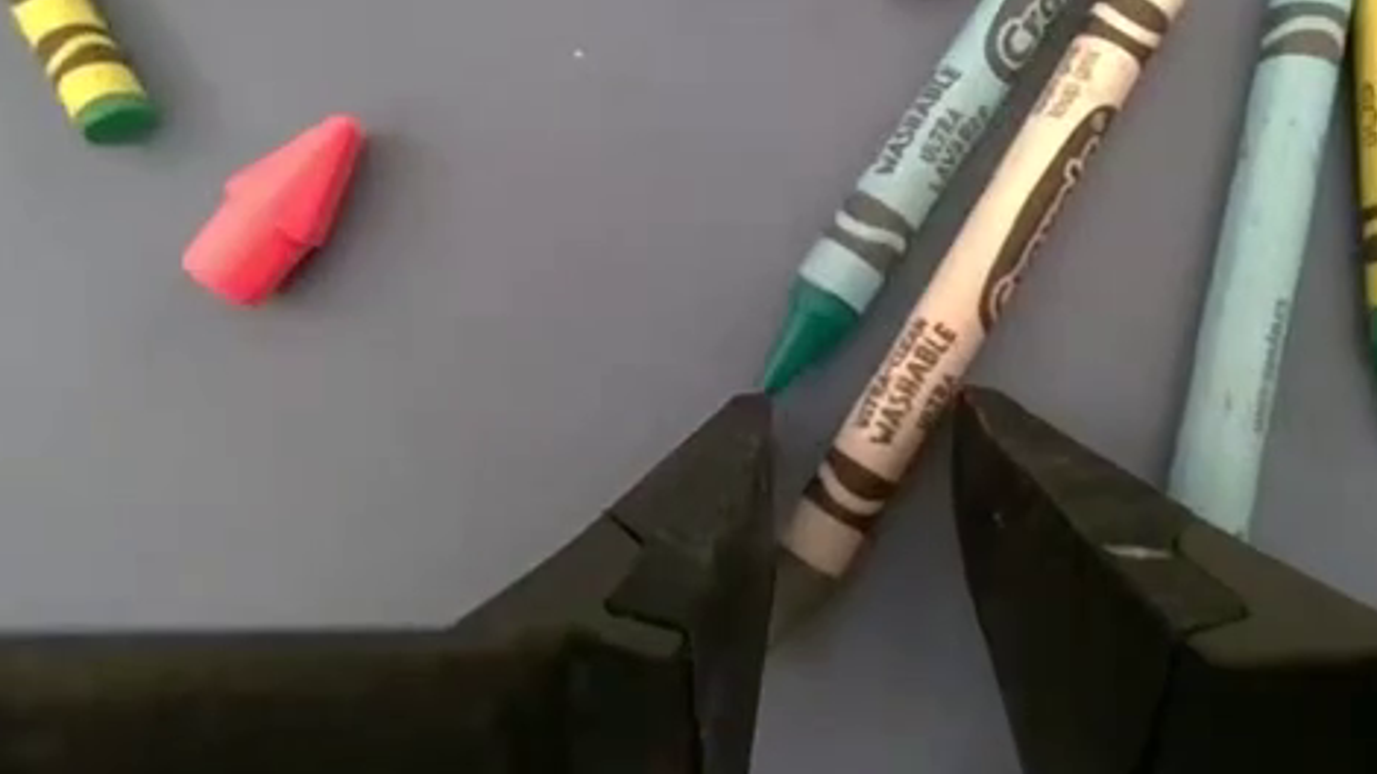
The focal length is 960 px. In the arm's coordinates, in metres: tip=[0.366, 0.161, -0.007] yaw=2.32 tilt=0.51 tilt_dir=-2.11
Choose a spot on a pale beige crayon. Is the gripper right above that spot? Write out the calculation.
Pale beige crayon: at (988, 297)
Where the gripper would land: (880, 437)
Offset right in the image ≈ 0.011 m
Offset up in the image ≈ 0.015 m
Image right, in the arm's axes = (cos(yaw), sin(yaw)) = (cos(2.32), sin(2.32)) = (-0.681, 0.732)
Image up, in the arm's axes = (-sin(yaw), cos(yaw)) = (-0.732, -0.681)
Move = offset right × image right + offset up × image up = 0.011 × (-0.681, 0.732) + 0.015 × (-0.732, -0.681) = (-0.018, -0.002) m
Goal = tip + move = (0.366, 0.161) + (-0.018, -0.002) = (0.348, 0.159) m
Length of the move = √((-0.018)² + (-0.002)²) = 0.018 m
Lined up (within 0.02 m)? 0.018 < 0.02, so yes
